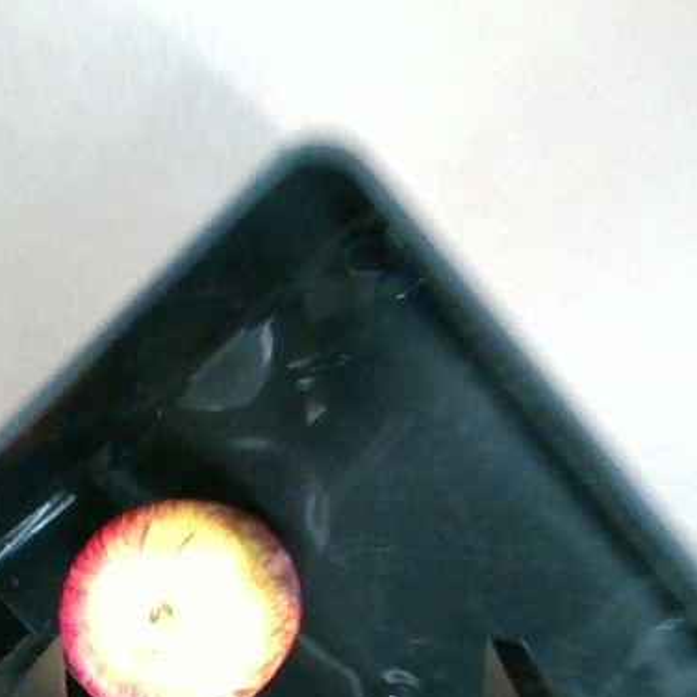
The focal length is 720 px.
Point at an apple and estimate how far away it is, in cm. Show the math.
Location: (180, 607)
Opposite edges: (98, 531), (257, 690)
Size in the image = √((257 − 98)² + (690 − 531)²) = 225 px
Actual size ≈ 6.8 cm
Depth = focal length × actual size / size in the image = 720 × 6.8 / 225 = 21.8 cm
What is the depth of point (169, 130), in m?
0.24
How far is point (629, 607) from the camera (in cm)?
25.3
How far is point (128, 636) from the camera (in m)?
0.21
